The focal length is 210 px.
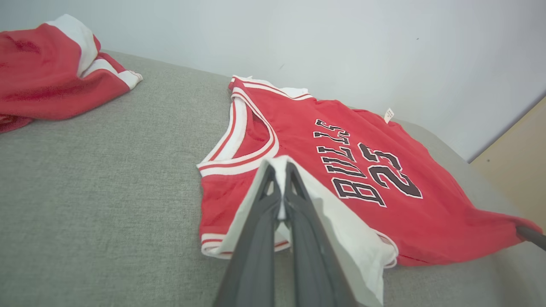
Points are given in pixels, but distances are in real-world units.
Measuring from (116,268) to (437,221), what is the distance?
0.35 metres

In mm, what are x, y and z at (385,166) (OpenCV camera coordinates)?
(169, 6, 311)

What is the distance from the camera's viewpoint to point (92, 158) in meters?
0.17

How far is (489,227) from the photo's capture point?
27.4cm

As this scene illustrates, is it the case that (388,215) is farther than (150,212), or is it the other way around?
(388,215)

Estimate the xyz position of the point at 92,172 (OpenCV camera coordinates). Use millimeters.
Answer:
(-149, 8, 165)

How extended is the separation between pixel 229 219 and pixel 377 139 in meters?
0.30

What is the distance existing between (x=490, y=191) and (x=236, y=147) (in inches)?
22.73

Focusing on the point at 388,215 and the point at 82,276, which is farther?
the point at 388,215

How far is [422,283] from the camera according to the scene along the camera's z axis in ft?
0.68

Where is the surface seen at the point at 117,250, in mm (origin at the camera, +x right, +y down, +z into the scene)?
(-107, 61, 137)

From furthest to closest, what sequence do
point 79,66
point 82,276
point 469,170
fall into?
point 469,170 → point 79,66 → point 82,276

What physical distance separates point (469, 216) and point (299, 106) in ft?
1.00

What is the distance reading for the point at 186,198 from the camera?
177 mm

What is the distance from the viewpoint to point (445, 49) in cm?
66.7

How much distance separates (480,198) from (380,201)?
31.5cm

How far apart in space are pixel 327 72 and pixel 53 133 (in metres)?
0.64

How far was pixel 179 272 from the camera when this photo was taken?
142mm

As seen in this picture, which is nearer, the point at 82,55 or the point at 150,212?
the point at 150,212

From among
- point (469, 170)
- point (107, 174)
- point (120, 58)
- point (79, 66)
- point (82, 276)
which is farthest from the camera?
point (469, 170)

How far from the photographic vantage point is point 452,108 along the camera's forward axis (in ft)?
2.82

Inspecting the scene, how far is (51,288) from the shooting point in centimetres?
11.3

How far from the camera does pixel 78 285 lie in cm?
11.8
